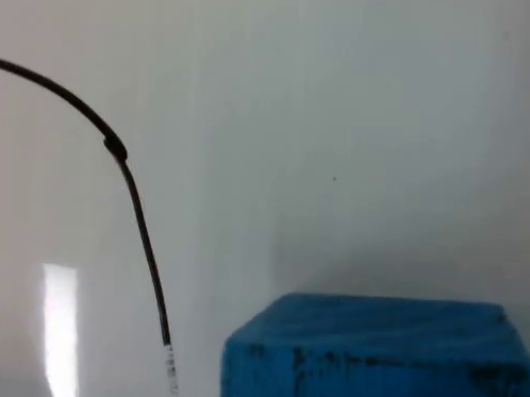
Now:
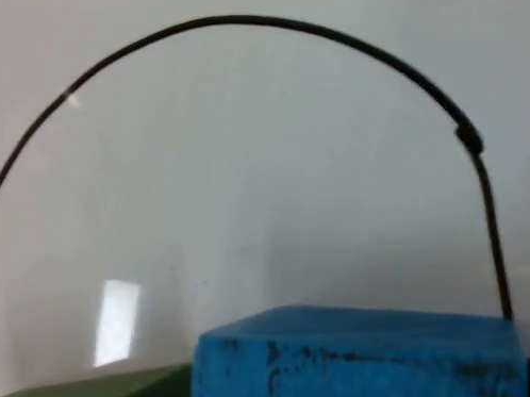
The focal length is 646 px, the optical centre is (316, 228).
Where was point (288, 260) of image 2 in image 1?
[1, 262]
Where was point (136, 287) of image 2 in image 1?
out of view
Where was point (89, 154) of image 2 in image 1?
out of view
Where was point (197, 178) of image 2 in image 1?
out of view
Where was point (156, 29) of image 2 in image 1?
out of view
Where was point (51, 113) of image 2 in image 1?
out of view
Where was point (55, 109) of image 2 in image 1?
out of view
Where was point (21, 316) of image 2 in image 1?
out of view
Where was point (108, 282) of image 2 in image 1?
out of view
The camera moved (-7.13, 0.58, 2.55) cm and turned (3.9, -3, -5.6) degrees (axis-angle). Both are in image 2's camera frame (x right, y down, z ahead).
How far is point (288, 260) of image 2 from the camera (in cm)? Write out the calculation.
Same point in image 1: (1, 262)
Lens distortion: small
Corrected for the turn = (1, 262) rotated by (-3.9, 3, 5.6) degrees = (37, 276)
Parallax in x = 37 - 288 = -251 px
Pixels from centre = 37 - 316 = -279 px
Depth = (focal length × move right - pixels from centre × move ahead) / parallax = (646 × (-7.13) - (-279) × 2.55) / (-251) = (-4605.98 - (-711.45)) / (-251) = -3894.53 / (-251) = 15.5 cm
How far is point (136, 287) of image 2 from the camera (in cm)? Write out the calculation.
Same point in image 1: out of view, so can't triangulate
Depth by eye ≈ 16.8 cm
